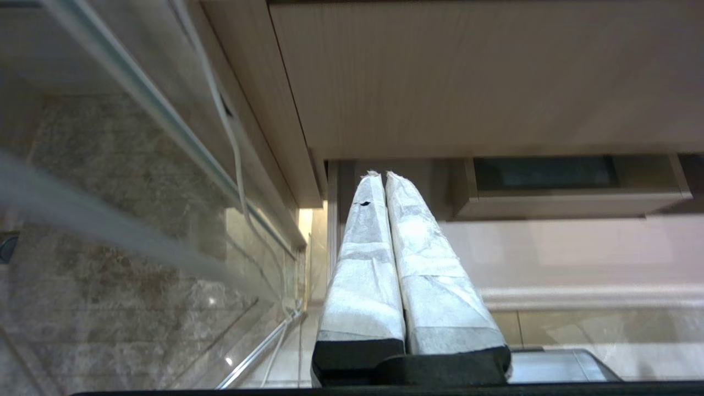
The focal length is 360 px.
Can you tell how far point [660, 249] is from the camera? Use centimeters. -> 73.4 cm
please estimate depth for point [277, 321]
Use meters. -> 0.847 m
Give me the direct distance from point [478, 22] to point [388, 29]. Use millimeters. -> 83 mm
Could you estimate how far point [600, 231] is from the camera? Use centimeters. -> 74.5 cm
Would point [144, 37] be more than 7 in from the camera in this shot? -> yep
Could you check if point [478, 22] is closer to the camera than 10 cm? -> nope
